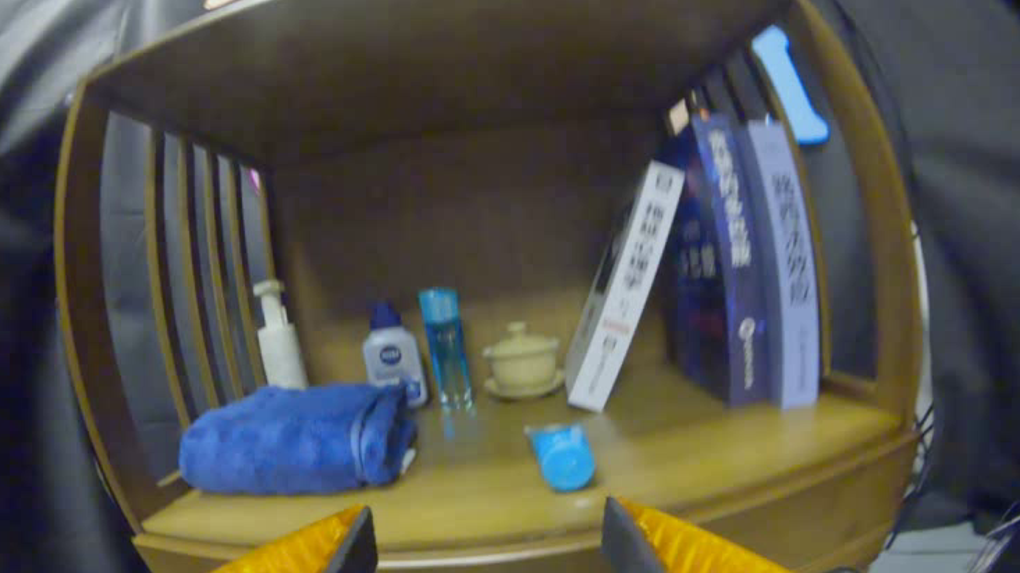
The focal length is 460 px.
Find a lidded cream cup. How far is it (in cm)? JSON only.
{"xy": [521, 360], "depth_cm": 44.1}
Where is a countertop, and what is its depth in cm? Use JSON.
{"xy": [702, 445], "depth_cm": 27.4}
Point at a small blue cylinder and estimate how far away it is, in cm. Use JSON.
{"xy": [562, 456], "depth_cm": 25.0}
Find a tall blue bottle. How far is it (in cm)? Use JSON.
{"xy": [447, 346], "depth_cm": 46.0}
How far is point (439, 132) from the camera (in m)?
0.511
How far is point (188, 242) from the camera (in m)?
0.335
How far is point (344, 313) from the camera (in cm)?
54.0
